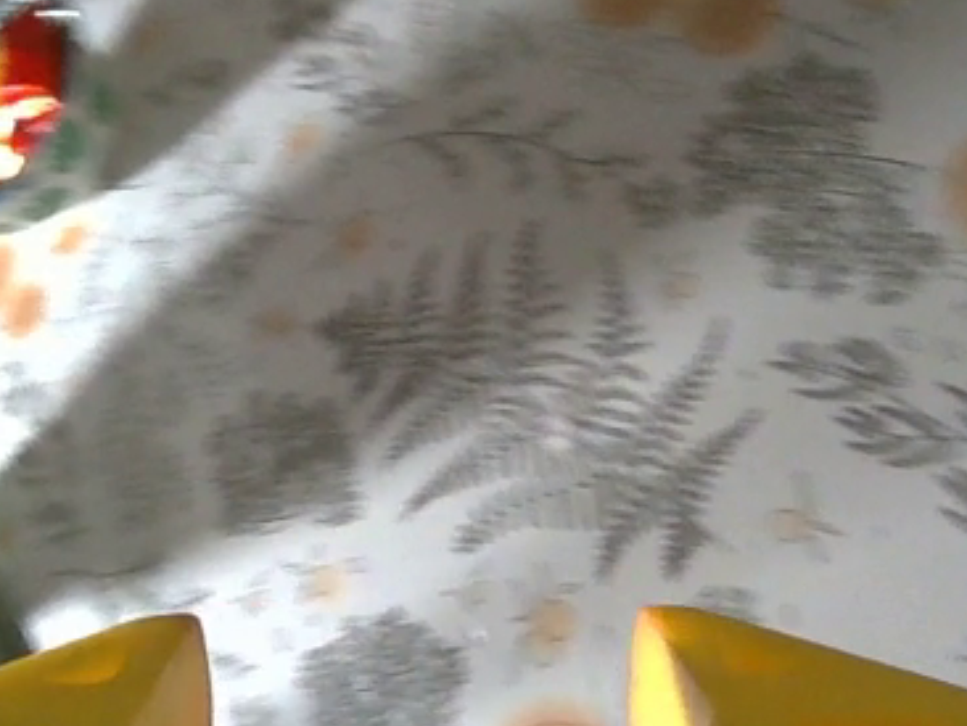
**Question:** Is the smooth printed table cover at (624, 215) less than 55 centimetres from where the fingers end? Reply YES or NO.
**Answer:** YES.

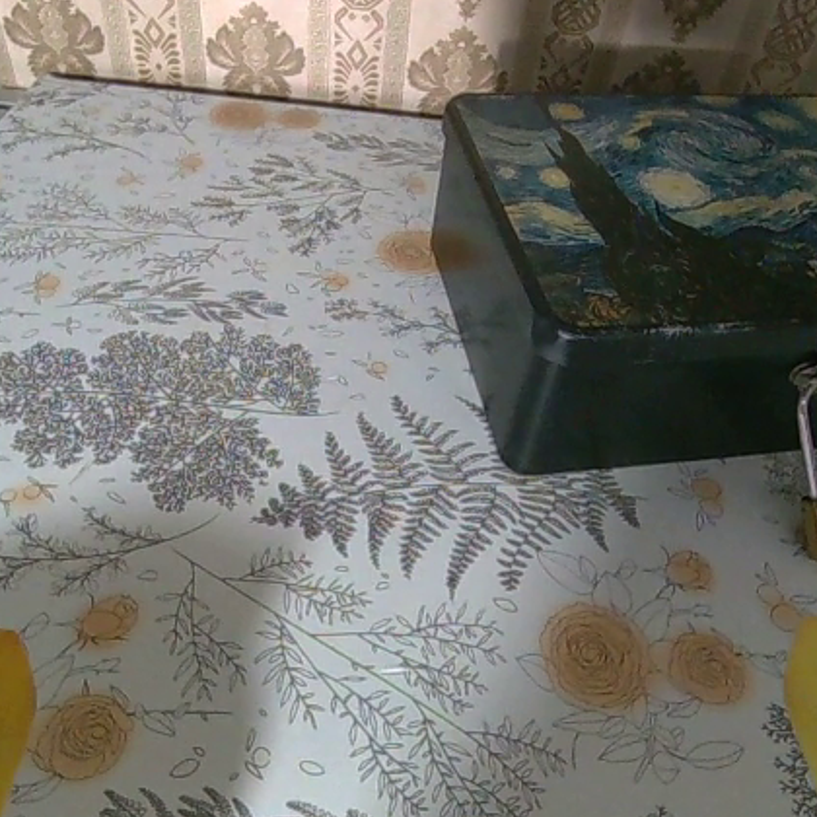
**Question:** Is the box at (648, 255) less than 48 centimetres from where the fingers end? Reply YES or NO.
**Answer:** YES.

